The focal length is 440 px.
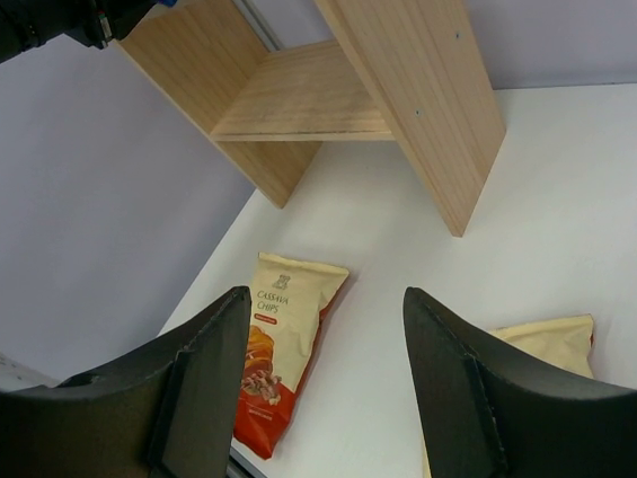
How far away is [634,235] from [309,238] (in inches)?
19.00

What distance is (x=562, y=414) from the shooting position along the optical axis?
0.048m

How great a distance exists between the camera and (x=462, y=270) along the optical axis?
591mm

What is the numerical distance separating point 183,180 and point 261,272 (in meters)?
0.300

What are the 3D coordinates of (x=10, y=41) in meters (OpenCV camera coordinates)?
(-0.275, -0.177, 0.398)

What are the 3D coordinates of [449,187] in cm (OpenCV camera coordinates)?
(17.2, -6.7, 57.6)

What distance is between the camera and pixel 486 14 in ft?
2.126

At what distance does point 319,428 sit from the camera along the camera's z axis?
0.575m

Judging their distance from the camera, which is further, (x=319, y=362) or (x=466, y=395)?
(x=319, y=362)

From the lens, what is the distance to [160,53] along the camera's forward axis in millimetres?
658

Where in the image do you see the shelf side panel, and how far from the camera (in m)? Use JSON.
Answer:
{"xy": [406, 65], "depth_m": 0.468}

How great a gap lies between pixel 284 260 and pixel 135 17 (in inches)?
15.74

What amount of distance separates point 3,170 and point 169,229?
296 mm

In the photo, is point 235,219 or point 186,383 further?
point 235,219

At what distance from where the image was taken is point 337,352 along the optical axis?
62.7 cm

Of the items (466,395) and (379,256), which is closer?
(466,395)

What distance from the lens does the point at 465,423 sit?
8.3cm

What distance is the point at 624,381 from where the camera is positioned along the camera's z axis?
0.424 meters
